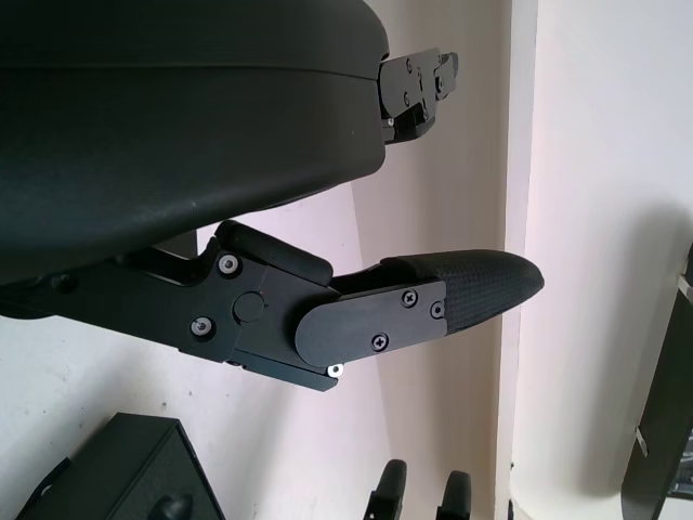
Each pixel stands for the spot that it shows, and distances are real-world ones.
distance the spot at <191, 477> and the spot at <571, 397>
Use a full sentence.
Measured point to point, the spot at <191, 477> and the spot at <571, 397> are 56.7 centimetres apart.
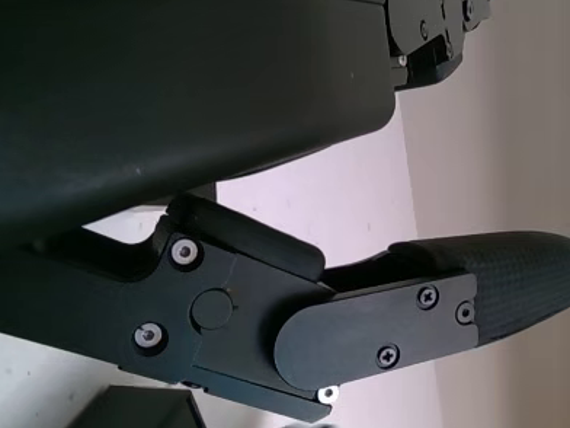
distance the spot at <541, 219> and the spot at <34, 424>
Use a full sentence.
Measured point to point, the spot at <541, 219> and the spot at <34, 424> are 45.0 centimetres apart.
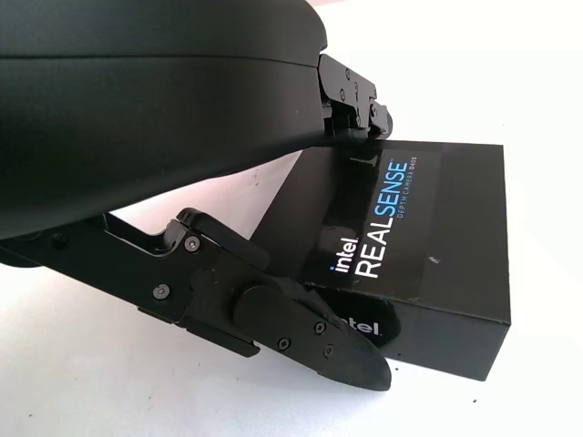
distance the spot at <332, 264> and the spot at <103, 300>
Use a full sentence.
Measured point to point, the spot at <332, 264> and the spot at <103, 300> are 15.0 centimetres apart.
